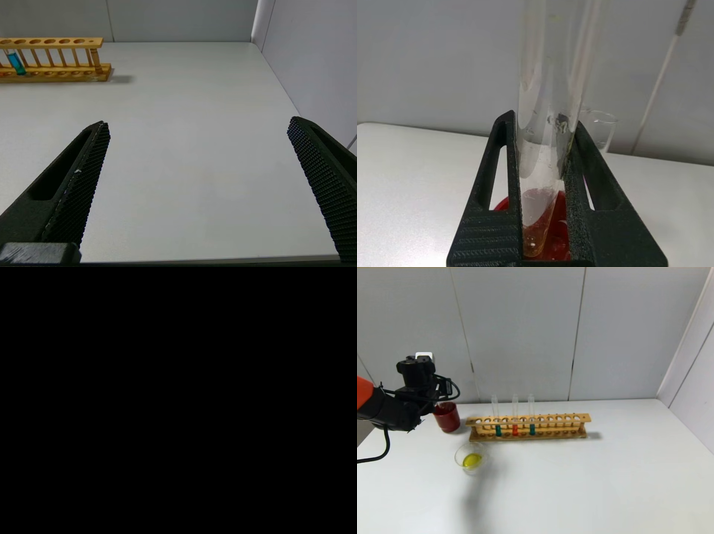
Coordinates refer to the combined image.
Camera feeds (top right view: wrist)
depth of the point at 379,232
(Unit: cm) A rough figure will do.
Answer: Close to 31 cm.
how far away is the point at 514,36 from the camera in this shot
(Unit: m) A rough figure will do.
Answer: About 0.24 m.
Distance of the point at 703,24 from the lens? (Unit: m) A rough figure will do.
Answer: 0.21 m from the camera.
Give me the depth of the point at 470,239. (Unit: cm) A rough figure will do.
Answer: Looks like 7 cm.
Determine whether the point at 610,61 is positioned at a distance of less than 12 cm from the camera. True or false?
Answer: False.
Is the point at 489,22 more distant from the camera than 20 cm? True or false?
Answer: True.
